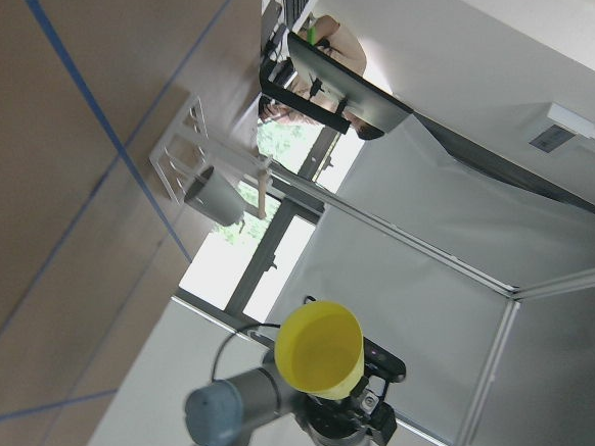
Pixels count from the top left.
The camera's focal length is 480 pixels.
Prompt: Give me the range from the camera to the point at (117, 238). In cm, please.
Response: 77.9 centimetres

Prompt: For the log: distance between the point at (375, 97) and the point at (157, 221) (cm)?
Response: 54.1 centimetres

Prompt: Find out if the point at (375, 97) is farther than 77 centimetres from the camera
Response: yes

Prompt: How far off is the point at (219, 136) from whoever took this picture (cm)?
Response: 102.7 centimetres

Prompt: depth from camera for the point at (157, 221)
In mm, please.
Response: 936 millimetres

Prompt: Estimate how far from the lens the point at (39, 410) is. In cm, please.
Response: 82.5 centimetres

